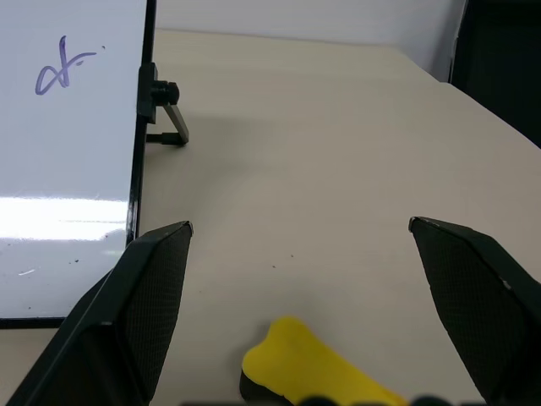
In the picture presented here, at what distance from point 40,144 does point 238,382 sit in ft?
0.542

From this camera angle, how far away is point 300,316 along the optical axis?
7.16 inches

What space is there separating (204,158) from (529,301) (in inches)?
10.06

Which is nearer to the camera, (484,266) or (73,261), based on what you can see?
(484,266)

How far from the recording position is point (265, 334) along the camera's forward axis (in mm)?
175

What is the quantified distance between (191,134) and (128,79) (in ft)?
0.399

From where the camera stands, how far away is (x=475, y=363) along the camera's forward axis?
0.073 m

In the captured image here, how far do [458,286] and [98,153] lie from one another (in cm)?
18.3

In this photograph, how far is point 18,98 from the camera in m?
0.185

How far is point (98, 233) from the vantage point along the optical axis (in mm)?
177

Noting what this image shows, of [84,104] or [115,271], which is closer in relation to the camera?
[115,271]

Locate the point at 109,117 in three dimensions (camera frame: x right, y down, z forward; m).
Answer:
(-0.090, -0.049, 0.191)

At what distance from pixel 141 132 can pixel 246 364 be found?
134 millimetres

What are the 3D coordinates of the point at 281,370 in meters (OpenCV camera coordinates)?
(0.007, 0.074, 0.147)

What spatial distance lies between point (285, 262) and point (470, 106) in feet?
1.384

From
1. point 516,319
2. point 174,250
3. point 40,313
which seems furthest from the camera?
point 40,313

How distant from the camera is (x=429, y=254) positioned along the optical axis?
94mm

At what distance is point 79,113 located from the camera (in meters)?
0.189

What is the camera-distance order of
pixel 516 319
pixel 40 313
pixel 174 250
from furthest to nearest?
pixel 40 313 > pixel 174 250 > pixel 516 319

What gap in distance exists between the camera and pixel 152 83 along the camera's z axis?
0.189 meters

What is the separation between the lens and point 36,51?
7.48 inches

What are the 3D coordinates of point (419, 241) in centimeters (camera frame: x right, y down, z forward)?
(4.7, 1.2, 10.0)
